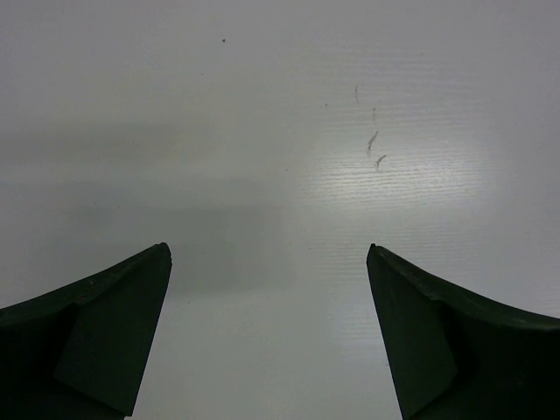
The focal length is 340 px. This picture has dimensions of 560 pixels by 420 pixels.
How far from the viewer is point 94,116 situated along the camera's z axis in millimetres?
262

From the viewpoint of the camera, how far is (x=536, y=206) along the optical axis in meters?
0.294

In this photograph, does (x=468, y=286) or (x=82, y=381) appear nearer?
(x=82, y=381)

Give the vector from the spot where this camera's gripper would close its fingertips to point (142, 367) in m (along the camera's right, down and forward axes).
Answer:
(-0.043, 0.037, -0.029)

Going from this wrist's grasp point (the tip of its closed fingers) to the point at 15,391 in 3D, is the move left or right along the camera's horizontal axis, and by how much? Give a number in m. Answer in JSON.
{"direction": "left", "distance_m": 0.045}

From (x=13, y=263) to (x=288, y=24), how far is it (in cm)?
28.7

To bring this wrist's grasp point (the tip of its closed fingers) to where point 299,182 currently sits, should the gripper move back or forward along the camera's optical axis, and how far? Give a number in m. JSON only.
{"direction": "forward", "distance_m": 0.129}

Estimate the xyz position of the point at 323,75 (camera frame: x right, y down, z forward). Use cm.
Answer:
(3.2, -10.6, 26.9)

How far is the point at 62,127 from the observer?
26.1cm

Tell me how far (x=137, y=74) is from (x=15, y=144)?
108 millimetres

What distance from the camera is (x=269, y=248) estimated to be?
0.282 m

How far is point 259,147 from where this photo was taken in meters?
0.273

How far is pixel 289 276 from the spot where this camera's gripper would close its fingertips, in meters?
0.142

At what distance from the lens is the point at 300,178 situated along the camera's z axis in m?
0.277

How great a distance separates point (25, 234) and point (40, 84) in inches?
4.58

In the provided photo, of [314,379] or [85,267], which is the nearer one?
[85,267]

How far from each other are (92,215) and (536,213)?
372mm

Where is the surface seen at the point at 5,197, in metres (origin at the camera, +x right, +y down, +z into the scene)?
(-0.216, -0.010, 0.264)

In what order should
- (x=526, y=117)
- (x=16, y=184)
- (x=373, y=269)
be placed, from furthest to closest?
(x=526, y=117)
(x=16, y=184)
(x=373, y=269)

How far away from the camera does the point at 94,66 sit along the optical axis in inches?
10.15

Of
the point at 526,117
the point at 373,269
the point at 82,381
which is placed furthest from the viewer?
the point at 526,117

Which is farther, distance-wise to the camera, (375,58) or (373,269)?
(375,58)

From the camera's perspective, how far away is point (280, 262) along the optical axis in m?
0.284

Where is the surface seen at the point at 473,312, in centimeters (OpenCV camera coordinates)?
(4.2, 2.2, 7.5)

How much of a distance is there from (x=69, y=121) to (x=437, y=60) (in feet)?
0.962

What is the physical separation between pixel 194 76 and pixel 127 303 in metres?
0.205

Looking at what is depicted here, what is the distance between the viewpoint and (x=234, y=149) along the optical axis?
27.2cm
